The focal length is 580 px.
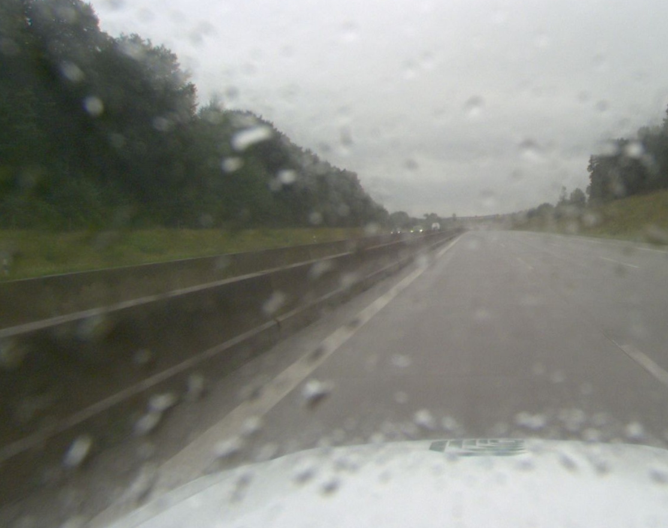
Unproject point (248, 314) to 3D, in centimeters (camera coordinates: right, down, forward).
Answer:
(-91, 58, 739)

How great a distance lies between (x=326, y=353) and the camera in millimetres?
7152

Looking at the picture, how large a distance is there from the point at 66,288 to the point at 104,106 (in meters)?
67.8

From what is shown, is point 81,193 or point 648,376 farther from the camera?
point 81,193

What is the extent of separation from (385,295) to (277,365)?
6.21 m

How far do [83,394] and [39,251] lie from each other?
38.9 meters

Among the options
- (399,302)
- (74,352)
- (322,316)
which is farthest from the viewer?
(399,302)

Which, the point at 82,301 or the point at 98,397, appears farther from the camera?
the point at 82,301

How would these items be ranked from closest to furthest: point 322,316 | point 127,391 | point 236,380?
point 127,391 → point 236,380 → point 322,316

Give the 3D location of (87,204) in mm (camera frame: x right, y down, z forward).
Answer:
(-22795, -5992, 63344)

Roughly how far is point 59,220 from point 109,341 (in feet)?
205

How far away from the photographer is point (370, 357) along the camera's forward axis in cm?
680

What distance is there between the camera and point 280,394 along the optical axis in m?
5.76

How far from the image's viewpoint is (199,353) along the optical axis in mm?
6196

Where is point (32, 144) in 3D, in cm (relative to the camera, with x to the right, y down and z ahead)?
(-2698, -1140, 6183)

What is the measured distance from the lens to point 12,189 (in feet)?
191

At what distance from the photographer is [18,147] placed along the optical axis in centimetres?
5789

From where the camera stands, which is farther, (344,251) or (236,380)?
(344,251)

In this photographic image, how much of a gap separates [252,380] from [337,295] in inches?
183

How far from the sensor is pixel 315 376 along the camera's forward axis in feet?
20.4

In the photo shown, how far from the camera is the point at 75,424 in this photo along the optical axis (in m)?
4.51

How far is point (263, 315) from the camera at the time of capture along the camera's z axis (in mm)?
7905

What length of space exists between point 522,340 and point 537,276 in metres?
8.46
